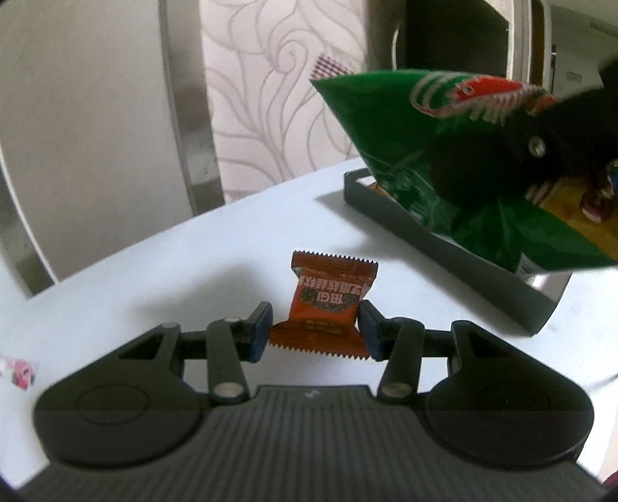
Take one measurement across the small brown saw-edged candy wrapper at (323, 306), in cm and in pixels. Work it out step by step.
Physical span ≈ 5.1 cm
Endpoints: (318, 352), (330, 255)
Span in the image = sqrt((330 - 318)^2 + (352 - 255)^2) = 98 px
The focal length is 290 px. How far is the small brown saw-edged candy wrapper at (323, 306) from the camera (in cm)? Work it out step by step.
Distance = focal length * physical span / span in the image = 290 * 5.1 / 98 = 15.1 cm
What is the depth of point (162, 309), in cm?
23.5
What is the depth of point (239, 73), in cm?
43.0
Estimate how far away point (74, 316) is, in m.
0.216
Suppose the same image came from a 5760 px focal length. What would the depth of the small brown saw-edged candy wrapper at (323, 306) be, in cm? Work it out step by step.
Distance = focal length * physical span / span in the image = 5760 * 5.1 / 98 = 299.8 cm
